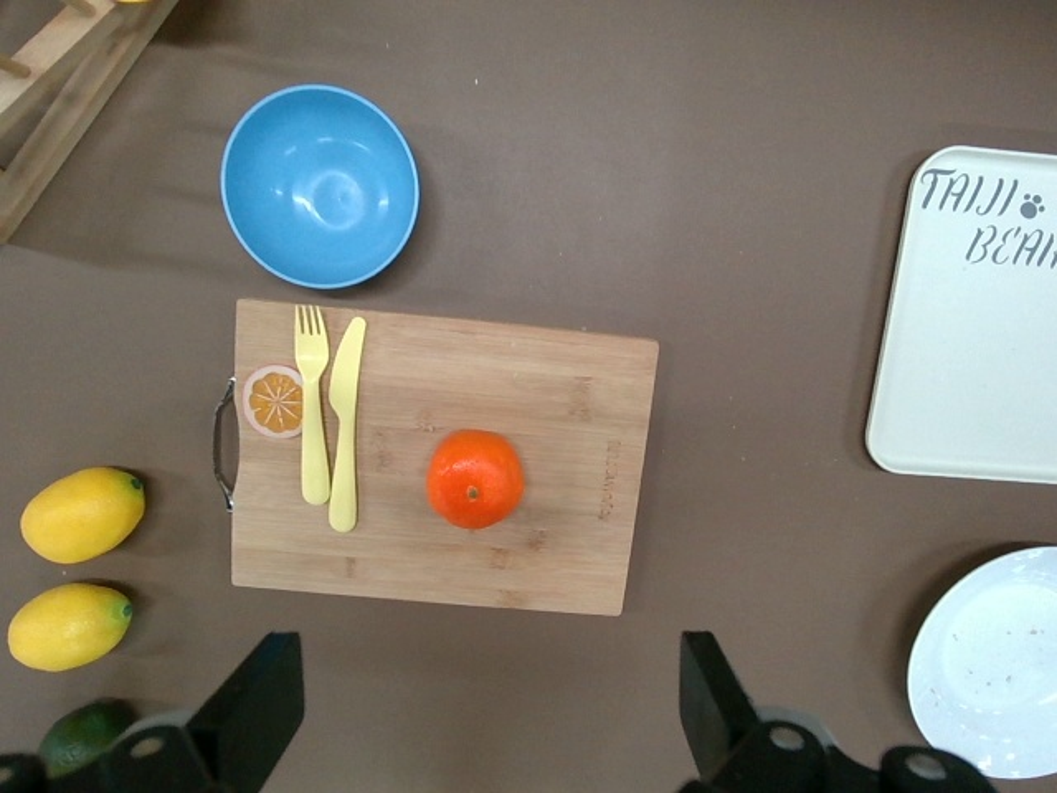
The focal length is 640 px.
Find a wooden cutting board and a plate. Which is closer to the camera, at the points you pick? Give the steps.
Wooden cutting board: at (567, 392), depth ≈ 51.7 cm
Plate: at (981, 678), depth ≈ 57.8 cm
Compare the depths: 51.7 < 57.8
Closer: wooden cutting board
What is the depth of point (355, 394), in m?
0.507
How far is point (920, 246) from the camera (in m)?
0.510
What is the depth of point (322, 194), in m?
0.478
